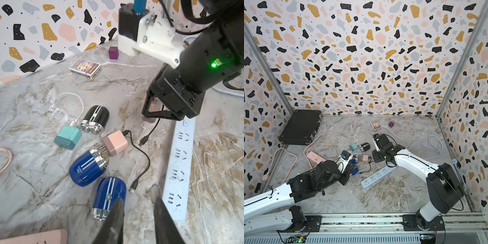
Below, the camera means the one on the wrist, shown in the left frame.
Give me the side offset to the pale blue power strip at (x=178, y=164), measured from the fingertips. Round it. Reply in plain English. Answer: Best guess: 0.08 metres to the right.
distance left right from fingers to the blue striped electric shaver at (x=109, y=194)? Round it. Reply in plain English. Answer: 0.05 metres to the left.
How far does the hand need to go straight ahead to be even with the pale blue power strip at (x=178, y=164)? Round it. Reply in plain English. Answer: 0.15 metres in the pointing direction.
